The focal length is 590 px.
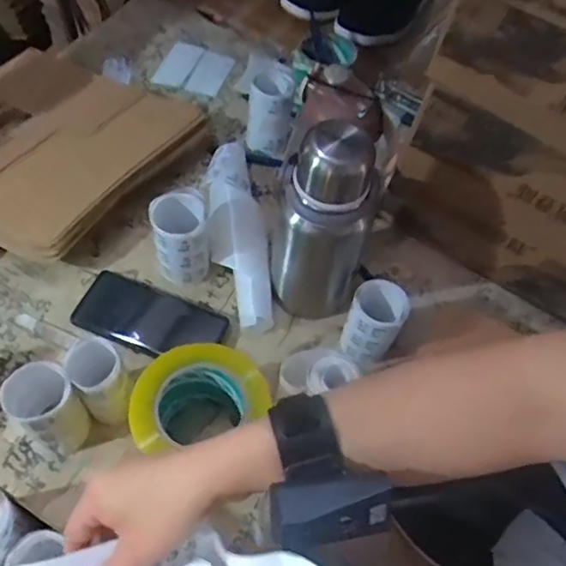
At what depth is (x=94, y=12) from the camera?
4.808ft

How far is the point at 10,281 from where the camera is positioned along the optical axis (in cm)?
70.3

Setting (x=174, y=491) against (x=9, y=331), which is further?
(x=9, y=331)

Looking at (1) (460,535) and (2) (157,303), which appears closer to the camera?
(1) (460,535)

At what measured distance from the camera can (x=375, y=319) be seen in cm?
59.8

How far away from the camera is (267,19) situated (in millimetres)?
1086

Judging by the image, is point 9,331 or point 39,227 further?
point 39,227

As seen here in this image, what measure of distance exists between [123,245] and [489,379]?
52.0cm

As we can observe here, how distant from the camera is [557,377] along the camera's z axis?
345 mm

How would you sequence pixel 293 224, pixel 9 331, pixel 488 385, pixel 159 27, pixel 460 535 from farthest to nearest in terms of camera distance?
pixel 159 27 > pixel 9 331 > pixel 293 224 > pixel 460 535 > pixel 488 385

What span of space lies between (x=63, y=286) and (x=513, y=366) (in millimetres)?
538

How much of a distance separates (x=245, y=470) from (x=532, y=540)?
32.6 cm

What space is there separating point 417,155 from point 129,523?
517 mm

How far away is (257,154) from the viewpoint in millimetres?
875

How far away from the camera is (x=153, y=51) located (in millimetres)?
1006

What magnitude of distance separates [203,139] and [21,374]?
0.43m

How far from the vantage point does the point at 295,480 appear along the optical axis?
339mm

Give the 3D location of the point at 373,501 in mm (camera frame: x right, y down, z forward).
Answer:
(51, 123, 331)

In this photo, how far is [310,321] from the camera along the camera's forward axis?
71.0 cm

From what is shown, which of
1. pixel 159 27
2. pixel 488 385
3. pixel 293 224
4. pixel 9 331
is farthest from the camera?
pixel 159 27

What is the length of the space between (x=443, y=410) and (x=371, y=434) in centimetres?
4.7

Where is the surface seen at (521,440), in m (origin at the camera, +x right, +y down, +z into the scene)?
(0.142, 0.094, 0.352)

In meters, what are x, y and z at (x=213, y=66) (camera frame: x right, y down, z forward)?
(-0.114, -0.353, 0.963)
